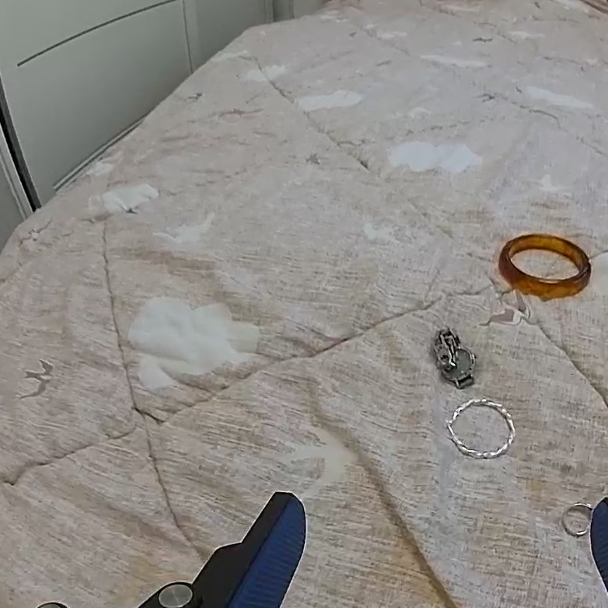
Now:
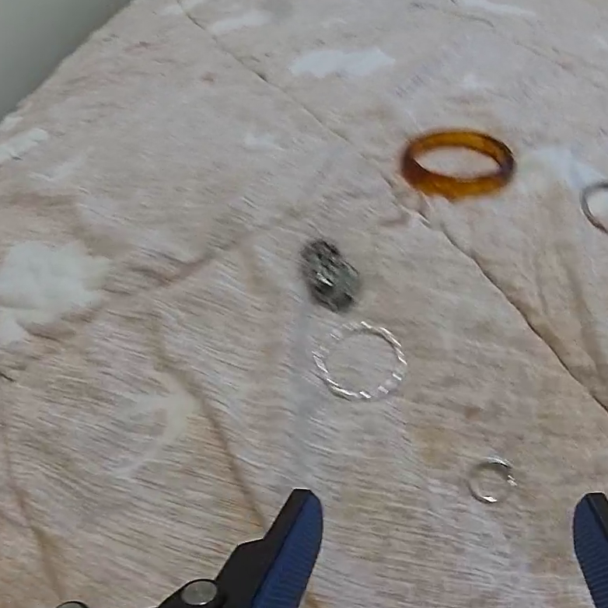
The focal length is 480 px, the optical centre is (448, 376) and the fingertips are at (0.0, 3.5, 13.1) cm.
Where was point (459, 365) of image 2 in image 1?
[556, 433]
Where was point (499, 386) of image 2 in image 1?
[585, 451]
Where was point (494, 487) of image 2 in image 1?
[581, 524]
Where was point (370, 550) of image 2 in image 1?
[495, 567]
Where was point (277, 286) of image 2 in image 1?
[415, 366]
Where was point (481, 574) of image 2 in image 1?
[574, 586]
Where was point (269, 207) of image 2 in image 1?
[399, 297]
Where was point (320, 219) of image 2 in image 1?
[443, 311]
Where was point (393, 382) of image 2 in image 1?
[507, 445]
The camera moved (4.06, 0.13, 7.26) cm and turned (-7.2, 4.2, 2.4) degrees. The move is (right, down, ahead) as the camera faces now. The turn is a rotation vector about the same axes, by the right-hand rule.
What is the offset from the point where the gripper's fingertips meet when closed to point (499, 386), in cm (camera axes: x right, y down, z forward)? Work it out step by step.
Match in image 1: (585, 451)
Lens distortion: too large to triangulate
Depth ≈ 21.9 cm
Right of the camera = (x - centre x) × depth / focal length = (499 - 448) × 21.9 / 480 = 2.3 cm
Down from the camera = (y - centre y) × depth / focal length = (386 - 376) × 21.9 / 480 = 0.5 cm
From the fingertips = (right, down, depth) - fingertips = (2.3, 0.5, 21.9) - (0.0, 3.5, 13.1) = (2.3, -3.0, 8.8) cm
Would closing now pinch that exact spot? no
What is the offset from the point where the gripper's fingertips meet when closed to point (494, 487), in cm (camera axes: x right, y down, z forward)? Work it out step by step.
Match in image 1: (581, 524)
Lens distortion: too large to triangulate
Depth ≈ 20.0 cm
Right of the camera = (x - centre x) × depth / focal length = (494 - 448) × 20.0 / 480 = 1.9 cm
Down from the camera = (y - centre y) × depth / focal length = (487 - 376) × 20.0 / 480 = 4.6 cm
From the fingertips = (right, down, depth) - fingertips = (1.9, 4.6, 20.0) - (0.0, 3.5, 13.1) = (1.9, 1.1, 6.9) cm
Would closing now pinch that exact spot? no
